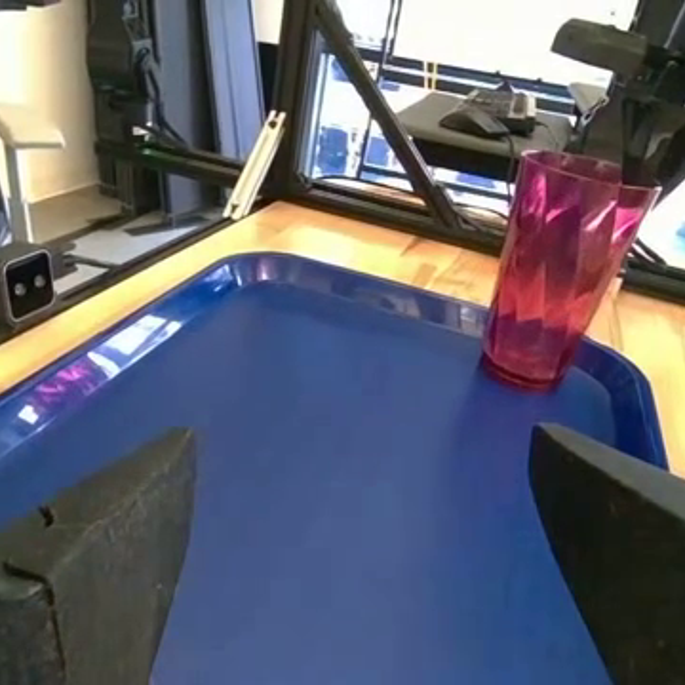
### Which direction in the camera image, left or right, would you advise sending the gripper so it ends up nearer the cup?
right

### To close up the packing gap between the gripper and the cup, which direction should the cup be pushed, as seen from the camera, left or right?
left

